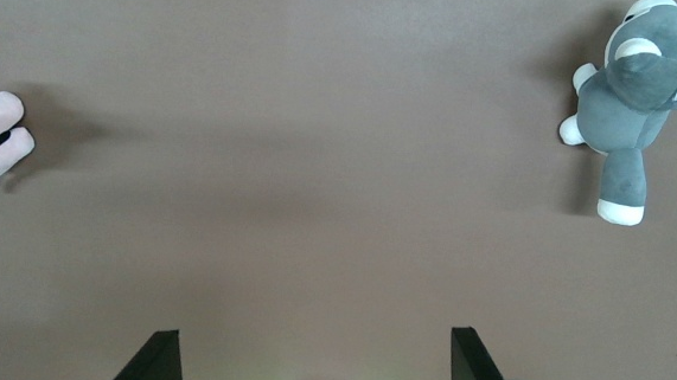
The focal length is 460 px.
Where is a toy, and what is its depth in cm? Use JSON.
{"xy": [664, 55], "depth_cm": 47.5}
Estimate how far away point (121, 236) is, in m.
0.68
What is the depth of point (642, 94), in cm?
50.5
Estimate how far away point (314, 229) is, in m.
0.68
